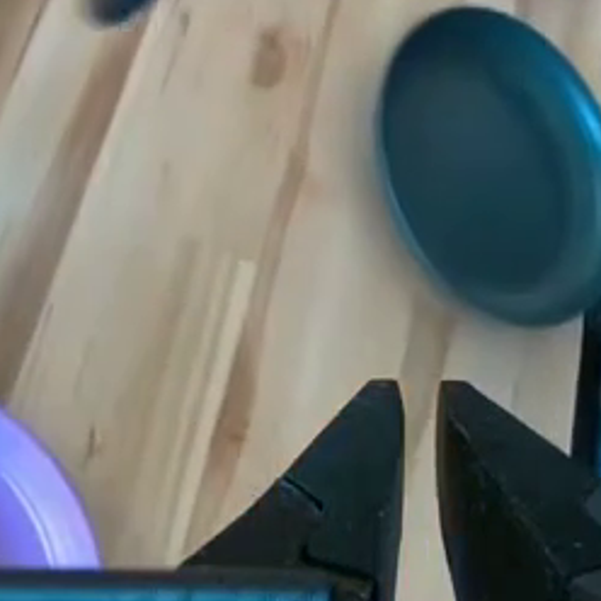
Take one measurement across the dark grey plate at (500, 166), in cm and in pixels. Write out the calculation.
Actual span ≈ 19.7 cm
Edge pixels: (465, 8), (537, 325)
Span in the image = √((537 − 465)² + (325 − 8)²) = 325 px
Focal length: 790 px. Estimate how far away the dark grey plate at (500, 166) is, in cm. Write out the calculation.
Depth = focal length × actual span ÷ span in the image = 790 × 19.7 ÷ 325 = 47.9 cm
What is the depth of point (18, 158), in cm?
33.6
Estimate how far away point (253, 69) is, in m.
0.412
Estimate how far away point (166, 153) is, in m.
0.375
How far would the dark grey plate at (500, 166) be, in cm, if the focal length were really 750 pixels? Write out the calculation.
Depth = focal length × actual span ÷ span in the image = 750 × 19.7 ÷ 325 = 45.5 cm
